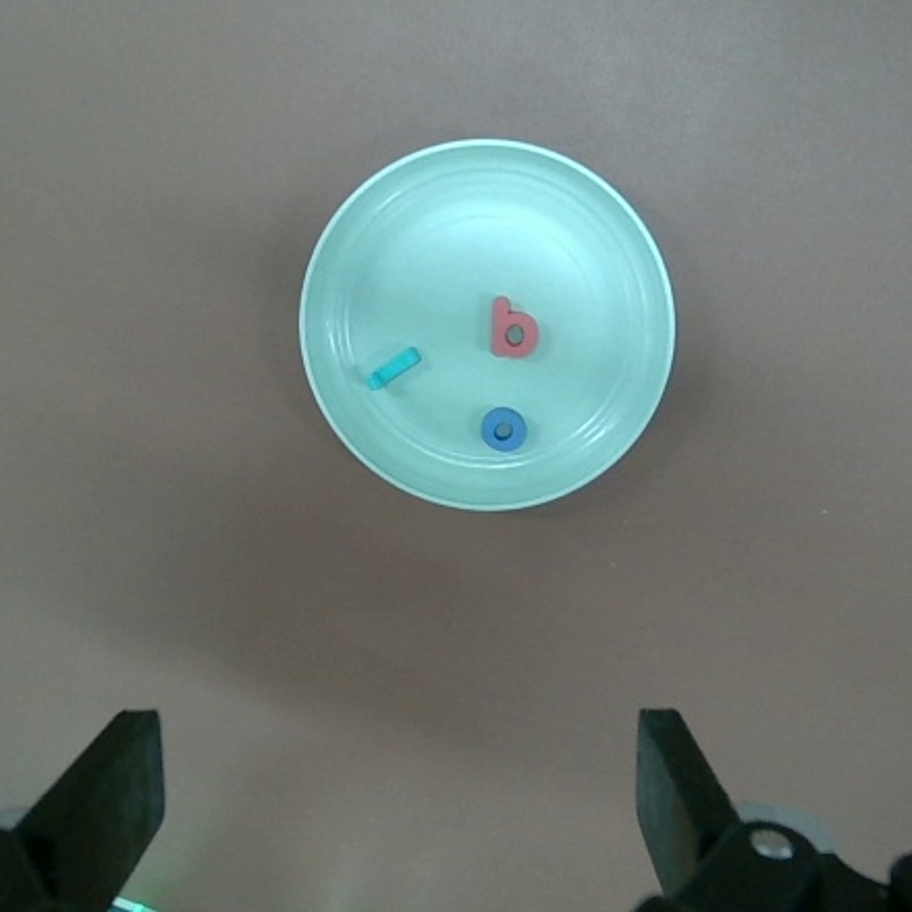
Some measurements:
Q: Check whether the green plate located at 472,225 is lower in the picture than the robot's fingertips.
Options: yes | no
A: no
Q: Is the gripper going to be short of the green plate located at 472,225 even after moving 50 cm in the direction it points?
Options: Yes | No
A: No
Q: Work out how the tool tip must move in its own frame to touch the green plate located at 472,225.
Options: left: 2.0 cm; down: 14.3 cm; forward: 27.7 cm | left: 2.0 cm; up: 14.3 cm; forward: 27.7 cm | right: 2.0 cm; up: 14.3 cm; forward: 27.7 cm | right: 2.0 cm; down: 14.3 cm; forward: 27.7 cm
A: right: 2.0 cm; up: 14.3 cm; forward: 27.7 cm
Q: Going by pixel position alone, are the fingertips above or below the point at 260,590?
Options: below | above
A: below
